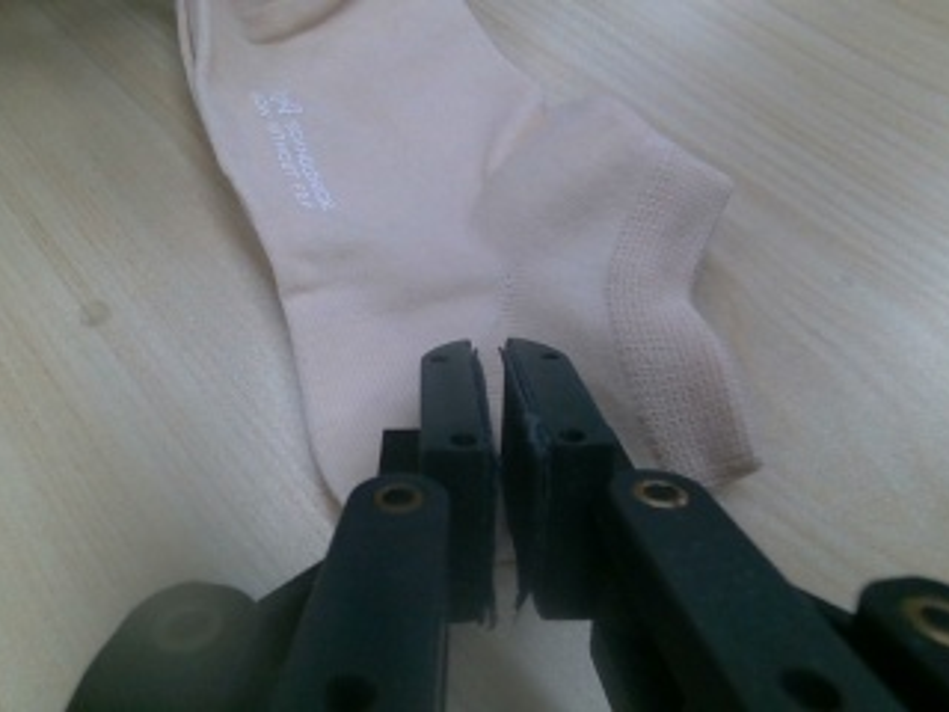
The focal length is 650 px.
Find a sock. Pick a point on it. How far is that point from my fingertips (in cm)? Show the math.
Where the fingertips would meet: pixel (482, 405), depth ≈ 11.2 cm
Sock: pixel (378, 123), depth ≈ 15.2 cm
Ahead = object depth − fingertip depth = 15.2 − 11.2 = 4.0 cm
Right of the fingertips ≈ -2.1 cm
Down from the fingertips ≈ -6.4 cm
Total distance = √(ahead² + right² + down²) = √(4.0² + (-2.1)² + (-6.4)²) = 7.8 cm
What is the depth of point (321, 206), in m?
0.132
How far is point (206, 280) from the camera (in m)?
0.136
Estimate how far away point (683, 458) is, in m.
0.098
